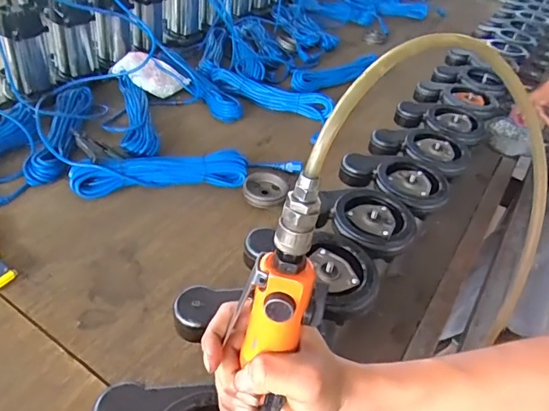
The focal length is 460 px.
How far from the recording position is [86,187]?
0.89m

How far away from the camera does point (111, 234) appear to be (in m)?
0.83

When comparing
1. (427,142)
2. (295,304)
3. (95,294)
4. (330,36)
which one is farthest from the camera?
(330,36)

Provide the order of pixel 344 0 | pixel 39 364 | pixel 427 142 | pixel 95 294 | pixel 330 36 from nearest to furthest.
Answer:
pixel 39 364
pixel 95 294
pixel 427 142
pixel 330 36
pixel 344 0

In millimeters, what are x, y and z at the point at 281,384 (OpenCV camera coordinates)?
(5, 114, 299)

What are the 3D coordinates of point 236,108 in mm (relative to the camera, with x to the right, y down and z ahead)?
(-97, -246, 1155)

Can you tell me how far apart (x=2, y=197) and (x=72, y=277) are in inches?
9.74

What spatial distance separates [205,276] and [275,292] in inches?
19.86

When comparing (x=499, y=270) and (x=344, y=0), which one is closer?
(x=499, y=270)

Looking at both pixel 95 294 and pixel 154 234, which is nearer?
pixel 95 294

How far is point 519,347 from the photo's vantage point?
1.252 feet

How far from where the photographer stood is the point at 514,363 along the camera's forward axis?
0.36m

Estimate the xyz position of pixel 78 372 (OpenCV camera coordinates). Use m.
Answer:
(-0.266, 0.226, 0.627)

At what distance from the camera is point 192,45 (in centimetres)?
151.3

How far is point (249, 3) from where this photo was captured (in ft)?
5.80

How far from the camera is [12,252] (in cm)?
77.0

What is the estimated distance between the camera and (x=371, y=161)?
761mm

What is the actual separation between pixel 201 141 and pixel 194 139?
0.74 inches

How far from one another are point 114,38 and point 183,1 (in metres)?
0.29

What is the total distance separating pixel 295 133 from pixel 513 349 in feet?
3.00

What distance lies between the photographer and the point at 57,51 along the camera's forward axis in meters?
1.18

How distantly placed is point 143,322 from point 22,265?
23.7cm

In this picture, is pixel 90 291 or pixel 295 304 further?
pixel 90 291
